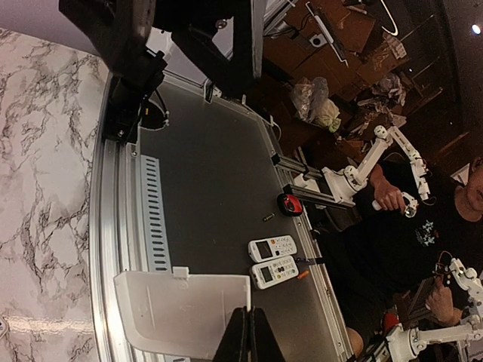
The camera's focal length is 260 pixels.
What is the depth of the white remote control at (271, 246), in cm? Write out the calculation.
Real size ~ 4.6 cm
Edges: (270, 237), (274, 258)
Apparent size = sqrt((274 - 270)**2 + (258 - 237)**2) = 21 px
Depth = focal length * real size / apparent size = 260 * 4.6 / 21 = 57.0 cm
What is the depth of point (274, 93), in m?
2.12
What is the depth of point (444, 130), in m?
3.14
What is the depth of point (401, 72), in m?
2.53
